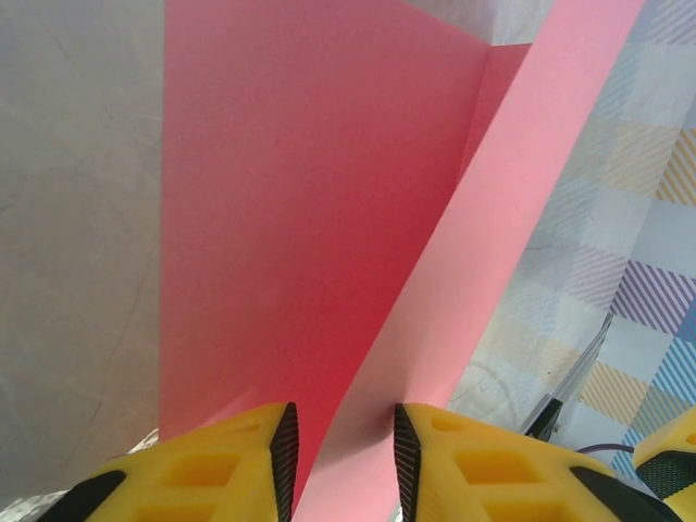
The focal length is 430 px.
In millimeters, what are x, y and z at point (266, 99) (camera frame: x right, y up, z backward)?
(-13, 29, -77)

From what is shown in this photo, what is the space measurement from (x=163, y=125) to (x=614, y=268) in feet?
1.67

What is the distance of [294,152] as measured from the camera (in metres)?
0.09

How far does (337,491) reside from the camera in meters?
0.10

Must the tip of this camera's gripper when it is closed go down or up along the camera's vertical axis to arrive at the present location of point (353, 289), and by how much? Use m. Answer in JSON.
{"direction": "up", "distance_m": 0.028}

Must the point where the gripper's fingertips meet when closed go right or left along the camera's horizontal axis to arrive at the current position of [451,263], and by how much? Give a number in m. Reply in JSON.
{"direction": "right", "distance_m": 0.025}

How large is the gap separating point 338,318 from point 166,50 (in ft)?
0.25

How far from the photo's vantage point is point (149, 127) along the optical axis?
0.06m

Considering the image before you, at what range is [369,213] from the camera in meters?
0.11

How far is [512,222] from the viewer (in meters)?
0.11

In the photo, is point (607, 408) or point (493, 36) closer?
point (493, 36)

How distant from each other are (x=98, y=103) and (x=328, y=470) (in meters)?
0.09

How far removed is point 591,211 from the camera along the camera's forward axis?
28.6 centimetres

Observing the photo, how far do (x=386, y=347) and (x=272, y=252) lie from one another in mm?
32

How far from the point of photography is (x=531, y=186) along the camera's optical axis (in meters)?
0.11

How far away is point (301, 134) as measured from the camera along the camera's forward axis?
0.279 ft

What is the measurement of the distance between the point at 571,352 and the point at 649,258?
0.22 meters

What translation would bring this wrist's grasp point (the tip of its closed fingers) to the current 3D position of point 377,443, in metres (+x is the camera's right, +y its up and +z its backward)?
(0.008, -0.009, -0.012)

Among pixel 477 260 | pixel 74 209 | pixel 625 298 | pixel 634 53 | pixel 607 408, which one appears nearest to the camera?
pixel 74 209

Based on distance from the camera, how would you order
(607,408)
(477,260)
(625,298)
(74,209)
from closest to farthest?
(74,209) < (477,260) < (625,298) < (607,408)

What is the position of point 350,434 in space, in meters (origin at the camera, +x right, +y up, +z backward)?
(0.002, -0.039, -0.096)

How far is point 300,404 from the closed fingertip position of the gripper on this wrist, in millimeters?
29

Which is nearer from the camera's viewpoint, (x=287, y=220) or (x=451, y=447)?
(x=451, y=447)

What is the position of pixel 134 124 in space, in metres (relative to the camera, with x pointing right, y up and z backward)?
(-0.030, 0.020, -0.062)

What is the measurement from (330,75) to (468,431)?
0.07m

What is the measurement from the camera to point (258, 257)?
0.290 feet

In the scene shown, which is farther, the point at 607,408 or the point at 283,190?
the point at 607,408
